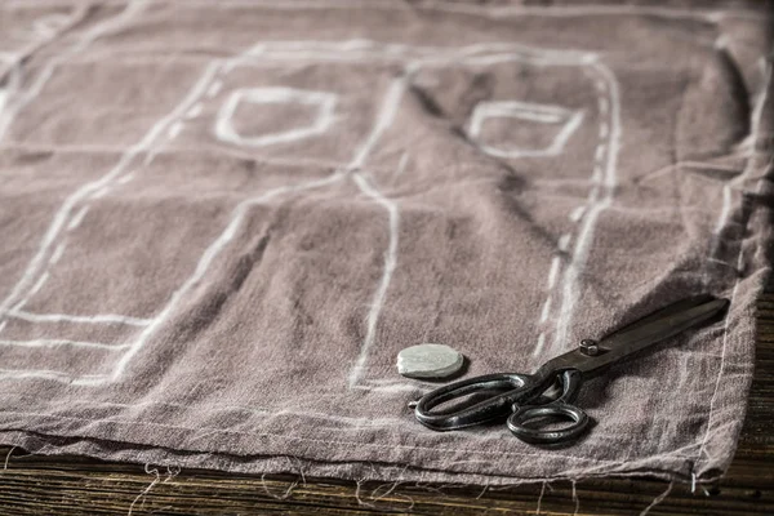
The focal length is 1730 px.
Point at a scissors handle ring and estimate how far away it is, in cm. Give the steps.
Location: (547, 434)
Opposite edges: (507, 423), (588, 421)
Span in the image = sqrt((588 - 507)**2 + (423 - 421)**2) = 81 px
Actual span ~ 5.4 cm
Distance from the camera = focal length * actual span / span in the image = 1730 * 5.4 / 81 = 115.3 cm
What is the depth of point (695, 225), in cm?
140.8
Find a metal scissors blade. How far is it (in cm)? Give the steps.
Location: (643, 334)
Opposite edges: (546, 364), (726, 299)
Span in the image = sqrt((726 - 546)**2 + (364 - 299)**2) = 191 px
Actual span ~ 13.8 cm
Distance from the camera = focal length * actual span / span in the image = 1730 * 13.8 / 191 = 125.0 cm
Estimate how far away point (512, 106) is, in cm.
166.0
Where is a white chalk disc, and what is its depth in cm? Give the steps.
Location: (428, 361)
Opposite edges: (397, 363), (463, 360)
Span in the image = sqrt((463 - 397)**2 + (363 - 360)**2) = 66 px
Actual span ~ 4.7 cm
Distance from the camera = focal length * actual span / span in the image = 1730 * 4.7 / 66 = 123.2 cm
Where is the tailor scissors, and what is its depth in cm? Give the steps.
Location: (556, 373)
Opposite edges: (430, 427), (726, 306)
Span in the image = sqrt((726 - 430)**2 + (427 - 306)**2) = 320 px
Actual span ~ 22.0 cm
Distance from the camera = focal length * actual span / span in the image = 1730 * 22.0 / 320 = 118.9 cm
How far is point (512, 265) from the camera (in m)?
1.36
